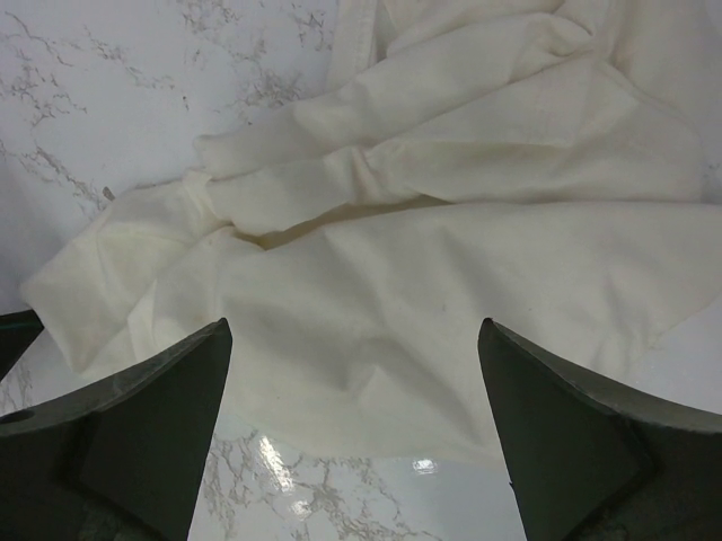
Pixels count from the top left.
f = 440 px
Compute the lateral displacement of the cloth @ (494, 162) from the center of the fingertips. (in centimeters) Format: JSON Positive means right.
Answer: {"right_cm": 6.8}
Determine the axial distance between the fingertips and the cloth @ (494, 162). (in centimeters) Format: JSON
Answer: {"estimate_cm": 9.5}
